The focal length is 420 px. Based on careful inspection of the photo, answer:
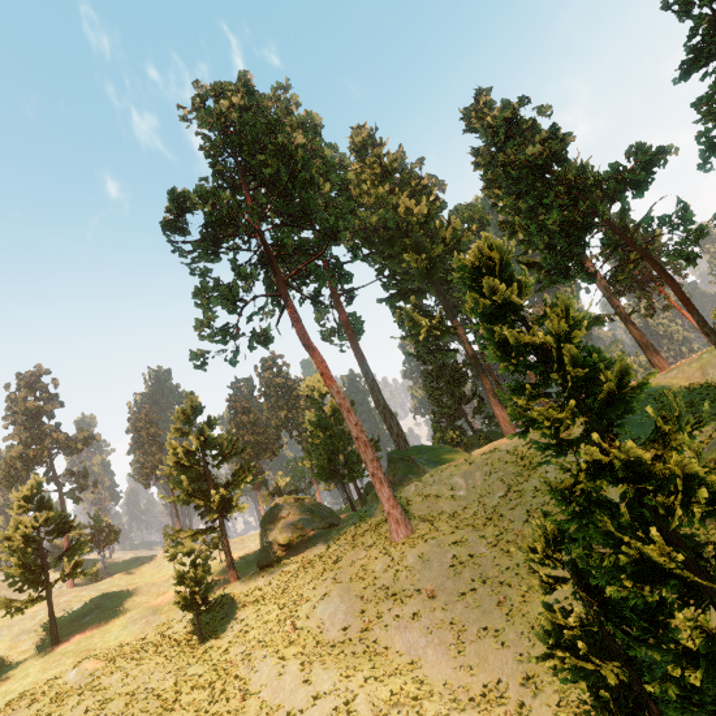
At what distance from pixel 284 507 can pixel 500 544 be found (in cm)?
1996

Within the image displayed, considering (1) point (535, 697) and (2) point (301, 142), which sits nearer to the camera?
(1) point (535, 697)

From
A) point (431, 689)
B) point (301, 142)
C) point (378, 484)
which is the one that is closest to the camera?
point (431, 689)

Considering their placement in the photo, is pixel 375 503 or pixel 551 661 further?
pixel 375 503

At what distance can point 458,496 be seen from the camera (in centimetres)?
3378

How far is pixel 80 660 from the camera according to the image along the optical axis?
29.0 meters

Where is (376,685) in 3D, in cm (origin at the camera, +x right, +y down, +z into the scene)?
(80, 1524, 2027)

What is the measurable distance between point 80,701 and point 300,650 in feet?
44.1

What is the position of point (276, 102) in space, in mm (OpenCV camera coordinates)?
(-12272, -38377, 59992)

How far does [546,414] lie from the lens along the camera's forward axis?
1055 centimetres

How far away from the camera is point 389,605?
80.7ft

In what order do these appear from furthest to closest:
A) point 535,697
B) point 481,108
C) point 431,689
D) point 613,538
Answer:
point 481,108, point 431,689, point 535,697, point 613,538

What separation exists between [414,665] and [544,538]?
1283cm

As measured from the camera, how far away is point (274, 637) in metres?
25.2

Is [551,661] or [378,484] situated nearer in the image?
[551,661]

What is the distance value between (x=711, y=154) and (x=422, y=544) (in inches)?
1195

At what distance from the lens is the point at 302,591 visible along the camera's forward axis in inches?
1143

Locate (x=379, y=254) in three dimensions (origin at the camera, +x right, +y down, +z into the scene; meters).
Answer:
(2.76, -14.23, 56.17)

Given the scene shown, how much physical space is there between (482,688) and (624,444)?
16.1 meters

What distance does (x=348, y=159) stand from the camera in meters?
55.5

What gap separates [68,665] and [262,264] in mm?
34851

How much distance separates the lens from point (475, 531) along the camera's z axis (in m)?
28.4

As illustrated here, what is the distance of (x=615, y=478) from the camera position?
10200 millimetres
